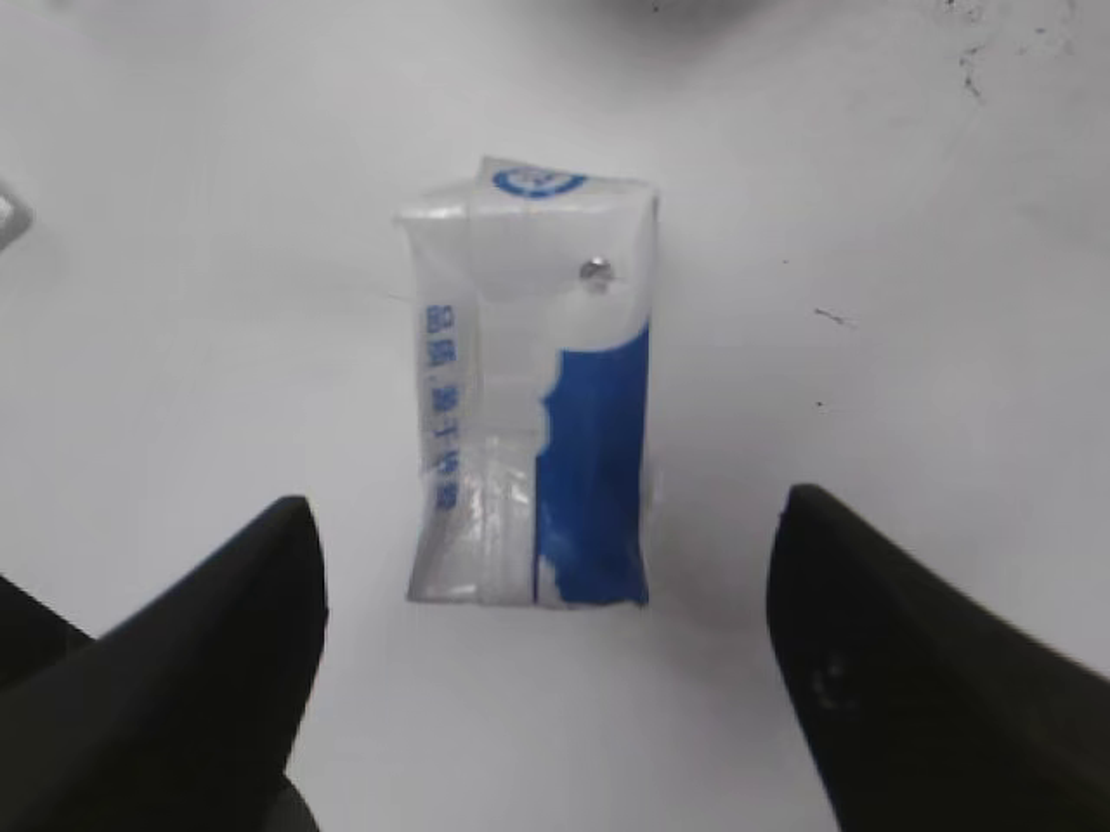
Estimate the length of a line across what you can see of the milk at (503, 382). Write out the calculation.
True size ≈ 3.3 cm
Edges: (418, 380), (648, 386)
Size in the image = √((648 − 418)² + (386 − 380)²) = 230 px
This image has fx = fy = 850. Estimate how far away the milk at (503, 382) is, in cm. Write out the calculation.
Distance = focal length × true size ÷ size in the image = 850 × 3.3 ÷ 230 = 12.2 cm
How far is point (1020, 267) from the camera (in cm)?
20.8
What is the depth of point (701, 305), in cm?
21.1
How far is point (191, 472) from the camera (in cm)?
22.1
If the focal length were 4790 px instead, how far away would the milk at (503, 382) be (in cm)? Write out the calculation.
Distance = focal length × true size ÷ size in the image = 4790 × 3.3 ÷ 230 = 68.7 cm
